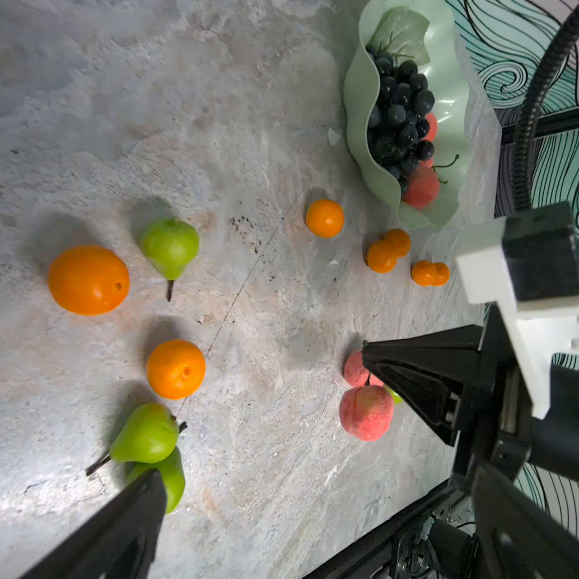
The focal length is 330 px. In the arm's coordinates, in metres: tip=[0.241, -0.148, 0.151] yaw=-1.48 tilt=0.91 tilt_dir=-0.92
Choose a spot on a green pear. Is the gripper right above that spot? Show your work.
Green pear: at (145, 441)
Going straight down, the gripper lands at: (133, 384)
Error right in the picture: about -0.004 m
Error up in the picture: about -0.023 m
Picture right, in the arm's axes = (cos(yaw), sin(yaw)) = (cos(-1.48), sin(-1.48)) = (0.091, -0.996)
Picture up, in the arm's axes = (-sin(yaw), cos(yaw)) = (0.996, 0.091)
Move = error right * picture right + error up * picture up = -0.004 * (0.091, -0.996) + (-0.023) * (0.996, 0.091) = (-0.023, 0.002) m
New position = tip + move = (0.241, -0.148) + (-0.023, 0.002) = (0.218, -0.146) m
Distance to move = sqrt((-0.023)^2 + 0.002^2) = 0.023 m
Lined up (within 0.02 m)? 0.023 >= 0.02, so no
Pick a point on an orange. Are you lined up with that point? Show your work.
Orange: at (87, 278)
Going straight down, the gripper lands at: (133, 384)
Error right in the picture: about -0.029 m
Error up in the picture: about 0.057 m
Picture right, in the arm's axes = (cos(yaw), sin(yaw)) = (cos(-1.48), sin(-1.48)) = (0.091, -0.996)
Picture up, in the arm's axes = (-sin(yaw), cos(yaw)) = (0.996, 0.091)
Move = error right * picture right + error up * picture up = -0.029 * (0.091, -0.996) + 0.057 * (0.996, 0.091) = (0.054, 0.034) m
New position = tip + move = (0.241, -0.148) + (0.054, 0.034) = (0.295, -0.114) m
Distance to move = sqrt(0.054^2 + 0.034^2) = 0.064 m
Lined up (within 0.02 m)? 0.064 >= 0.02, so no
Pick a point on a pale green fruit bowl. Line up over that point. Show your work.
Pale green fruit bowl: at (448, 83)
Going straight down, the gripper lands at: (133, 384)
Error right in the picture: about 0.323 m
Error up in the picture: about 0.276 m
Picture right, in the arm's axes = (cos(yaw), sin(yaw)) = (cos(-1.48), sin(-1.48)) = (0.091, -0.996)
Picture up, in the arm's axes = (-sin(yaw), cos(yaw)) = (0.996, 0.091)
Move = error right * picture right + error up * picture up = 0.323 * (0.091, -0.996) + 0.276 * (0.996, 0.091) = (0.304, -0.297) m
New position = tip + move = (0.241, -0.148) + (0.304, -0.297) = (0.545, -0.445) m
Distance to move = sqrt(0.304^2 + (-0.297)^2) = 0.425 m
Lined up before the move (within 0.02 m)? 0.425 >= 0.02, so no
